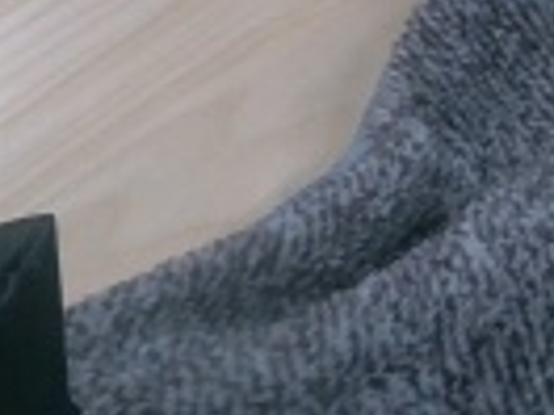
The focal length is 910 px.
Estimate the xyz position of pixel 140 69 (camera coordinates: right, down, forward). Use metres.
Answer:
(-0.031, -0.031, 0.207)

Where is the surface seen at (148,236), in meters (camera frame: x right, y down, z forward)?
(-0.025, 0.006, 0.177)

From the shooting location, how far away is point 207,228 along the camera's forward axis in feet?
0.588

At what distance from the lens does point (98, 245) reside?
0.175m

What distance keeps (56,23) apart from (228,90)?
0.151ft

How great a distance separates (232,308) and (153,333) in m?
0.013

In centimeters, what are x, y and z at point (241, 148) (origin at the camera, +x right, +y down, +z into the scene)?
(-0.8, -1.2, 19.3)

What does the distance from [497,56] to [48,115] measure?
0.309ft

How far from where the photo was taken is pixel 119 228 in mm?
178

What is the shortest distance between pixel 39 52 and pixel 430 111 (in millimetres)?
93

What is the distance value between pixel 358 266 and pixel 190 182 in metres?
0.048

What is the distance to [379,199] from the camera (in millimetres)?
161

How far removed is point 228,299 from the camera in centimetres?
13.5

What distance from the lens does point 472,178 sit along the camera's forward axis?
0.163 m

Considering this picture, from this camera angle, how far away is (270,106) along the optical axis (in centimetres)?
20.2

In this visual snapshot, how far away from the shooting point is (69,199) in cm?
18.2

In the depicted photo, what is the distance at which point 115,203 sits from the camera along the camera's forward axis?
0.182m
